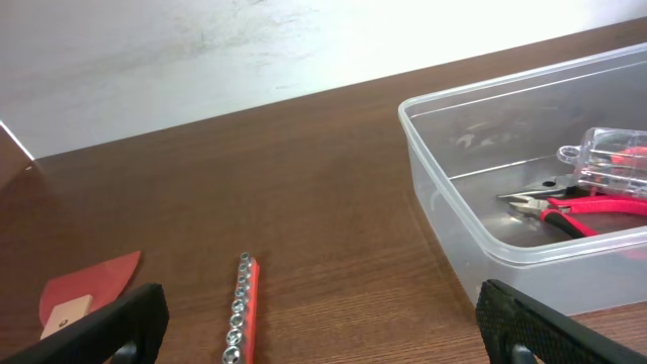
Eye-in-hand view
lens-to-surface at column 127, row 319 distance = 77 millimetres.
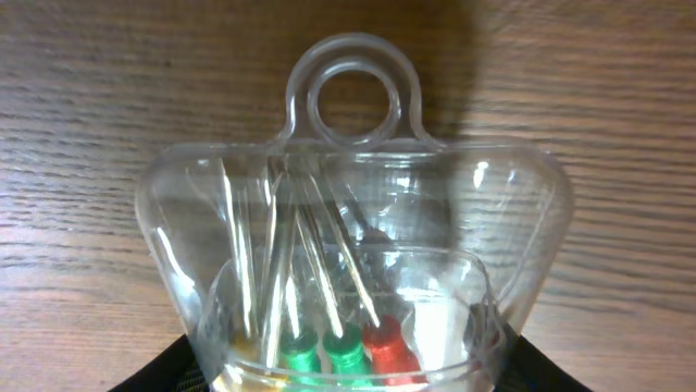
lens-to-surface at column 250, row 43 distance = 74 millimetres.
